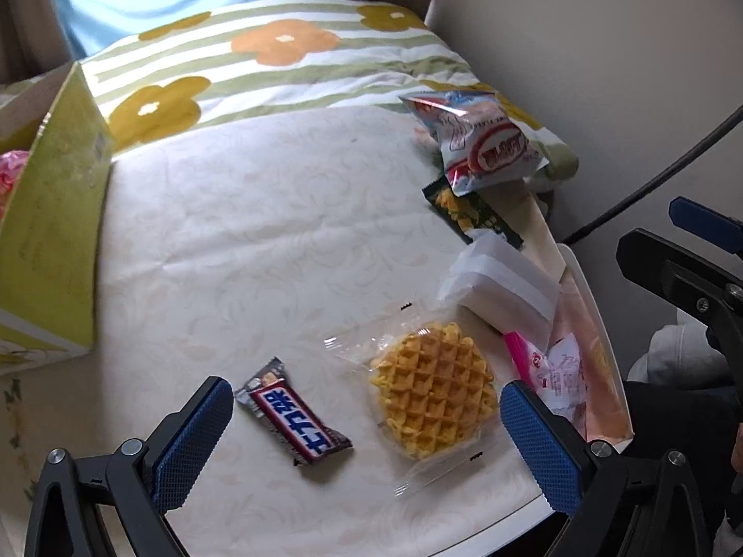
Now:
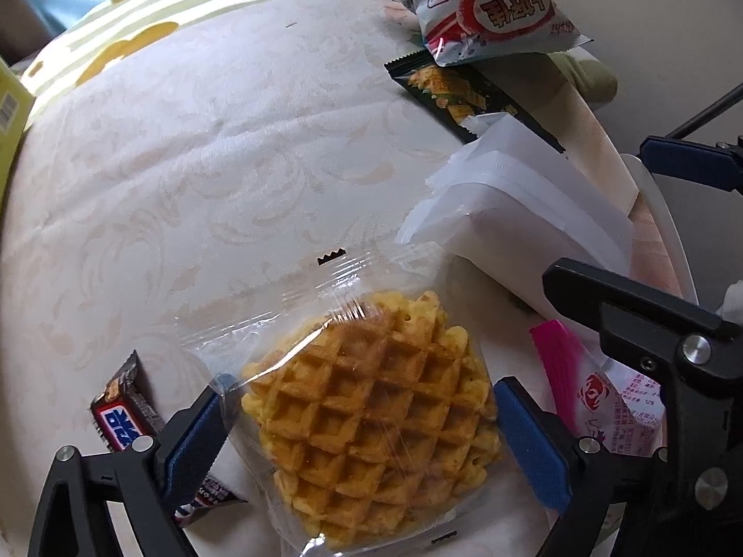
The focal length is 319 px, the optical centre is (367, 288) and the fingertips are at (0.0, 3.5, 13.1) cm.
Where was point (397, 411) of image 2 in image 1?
[447, 373]
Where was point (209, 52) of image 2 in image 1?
[298, 153]
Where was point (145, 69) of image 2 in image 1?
[243, 153]
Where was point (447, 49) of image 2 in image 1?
[459, 182]
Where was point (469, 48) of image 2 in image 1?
[472, 182]
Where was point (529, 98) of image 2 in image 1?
[503, 204]
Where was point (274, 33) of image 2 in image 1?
[344, 146]
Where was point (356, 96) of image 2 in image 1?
[404, 208]
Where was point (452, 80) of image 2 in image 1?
[460, 200]
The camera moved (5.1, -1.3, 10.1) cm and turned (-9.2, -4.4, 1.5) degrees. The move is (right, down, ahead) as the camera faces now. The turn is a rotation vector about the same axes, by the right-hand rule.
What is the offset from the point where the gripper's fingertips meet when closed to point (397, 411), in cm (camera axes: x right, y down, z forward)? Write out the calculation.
Match in image 1: (447, 373)
Lens distortion: small
Corrected for the turn = (447, 373) rotated by (9.2, 4.4, -1.5) degrees = (472, 319)
Shift in y = 319 - 411 = -92 px
Pixels from centre = 319 - 288 = 31 px
Depth = (focal length × move down - pixels from centre × move ahead) / shift = (319 × (-1.3) - 31 × 10.1) / (-92) = (-414.7 - 313.1) / (-92) = -727.8 / (-92) = 7.9 cm
Right of the camera ≈ 0.8 cm
Down from the camera ≈ 3.2 cm
Offset = (right, down, depth) - fingertips = (0.8, 3.2, 7.9) - (0.0, 3.5, 13.1) = (0.8, -0.3, -5.2) cm
If I closed now, would that point be between the fingertips? maybe
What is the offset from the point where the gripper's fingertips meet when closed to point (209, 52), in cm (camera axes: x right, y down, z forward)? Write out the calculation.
Match in image 1: (298, 153)
Lens distortion: too large to triangulate
Depth ≈ 13.6 cm
Right of the camera ≈ -9.6 cm
Down from the camera ≈ -14.4 cm
Offset = (right, down, depth) - fingertips = (-9.6, -14.4, 13.6) - (0.0, 3.5, 13.1) = (-9.6, -17.9, 0.5) cm
If I closed now, would that point be between the fingertips? no
